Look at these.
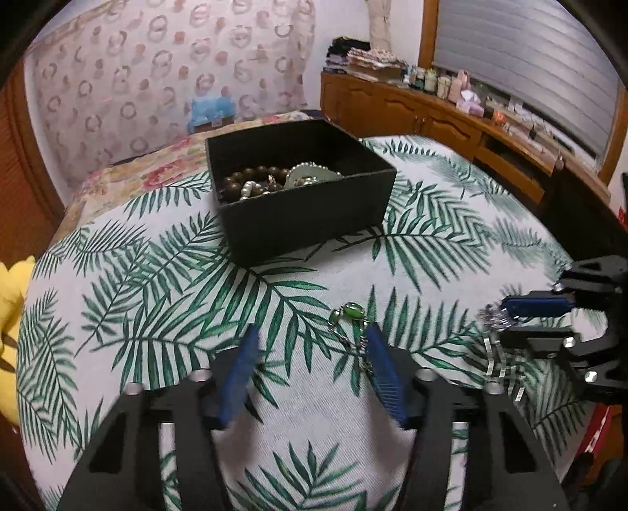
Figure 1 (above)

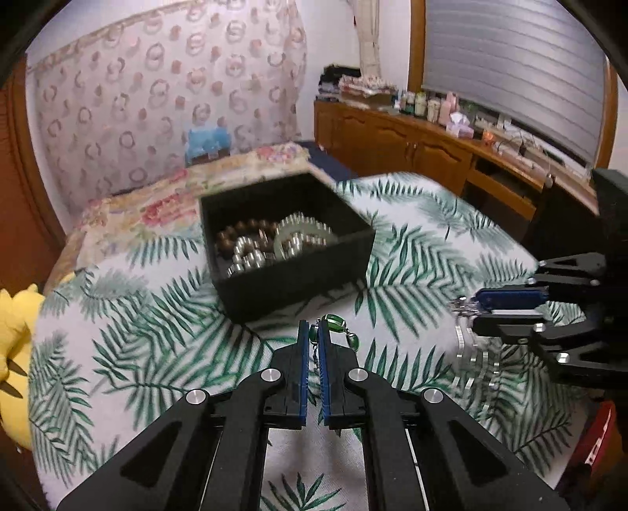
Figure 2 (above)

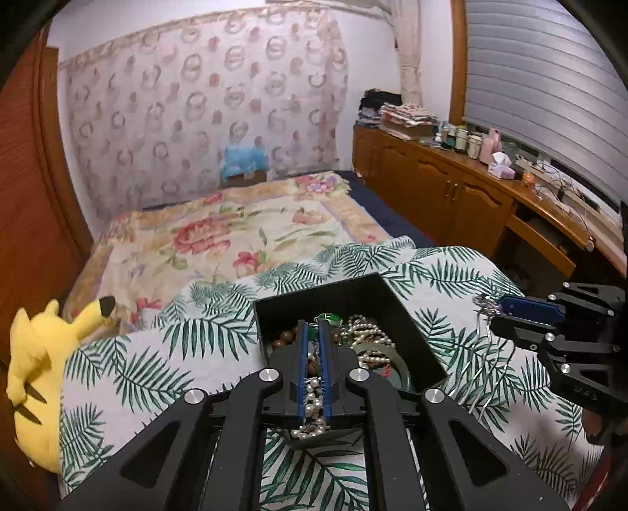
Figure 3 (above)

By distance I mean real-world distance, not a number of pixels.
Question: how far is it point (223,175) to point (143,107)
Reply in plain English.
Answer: The direct distance between point (223,175) and point (143,107) works out to 900 mm.

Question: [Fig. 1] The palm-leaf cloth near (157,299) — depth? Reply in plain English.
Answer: Along the camera's viewing axis, the palm-leaf cloth near (157,299) is 150 mm out.

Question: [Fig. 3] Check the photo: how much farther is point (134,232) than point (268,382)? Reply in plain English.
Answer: The distance from the camera to point (134,232) minus the distance to point (268,382) comes out to 850 mm.

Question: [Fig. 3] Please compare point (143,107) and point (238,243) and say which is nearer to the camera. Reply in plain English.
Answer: Depth-wise, of point (143,107) and point (238,243), the nearer is point (238,243).

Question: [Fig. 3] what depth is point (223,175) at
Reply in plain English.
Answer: Looking through the camera, point (223,175) is about 1687 mm away.

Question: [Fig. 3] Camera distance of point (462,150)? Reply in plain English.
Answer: Point (462,150) sits 1287 mm from the camera.

